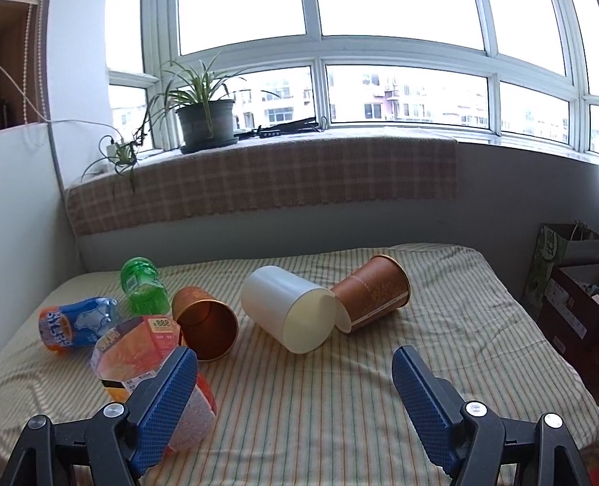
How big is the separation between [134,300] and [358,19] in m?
1.400

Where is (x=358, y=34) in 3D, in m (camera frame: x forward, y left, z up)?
(1.084, -0.267, 0.950)

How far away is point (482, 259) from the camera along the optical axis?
0.439 meters

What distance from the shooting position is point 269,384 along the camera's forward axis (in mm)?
259

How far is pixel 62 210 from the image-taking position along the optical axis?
1.898 feet

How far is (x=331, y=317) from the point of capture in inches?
12.03

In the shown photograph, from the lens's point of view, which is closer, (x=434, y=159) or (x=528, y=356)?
(x=528, y=356)

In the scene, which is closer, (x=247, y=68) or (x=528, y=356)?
(x=528, y=356)

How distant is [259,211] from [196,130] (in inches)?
10.09

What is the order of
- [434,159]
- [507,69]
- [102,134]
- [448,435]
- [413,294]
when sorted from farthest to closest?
[507,69] > [102,134] > [434,159] > [413,294] > [448,435]

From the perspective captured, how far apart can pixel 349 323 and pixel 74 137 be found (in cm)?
82.1

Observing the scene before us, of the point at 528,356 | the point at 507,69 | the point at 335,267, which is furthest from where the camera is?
the point at 507,69

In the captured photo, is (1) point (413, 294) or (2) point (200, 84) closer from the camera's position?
(1) point (413, 294)

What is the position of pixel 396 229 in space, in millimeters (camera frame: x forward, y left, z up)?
(600, -202, 31)

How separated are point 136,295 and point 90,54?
82.3 centimetres

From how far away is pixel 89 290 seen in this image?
46.6cm

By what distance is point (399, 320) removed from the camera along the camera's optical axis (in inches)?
12.87

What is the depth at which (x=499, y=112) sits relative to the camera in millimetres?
1133

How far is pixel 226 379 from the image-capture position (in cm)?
26.9

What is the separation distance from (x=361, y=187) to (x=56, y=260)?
730 millimetres

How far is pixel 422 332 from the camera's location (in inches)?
11.82

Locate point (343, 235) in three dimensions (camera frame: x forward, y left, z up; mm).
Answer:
(607, -90, 16)

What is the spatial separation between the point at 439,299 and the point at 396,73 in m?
1.193
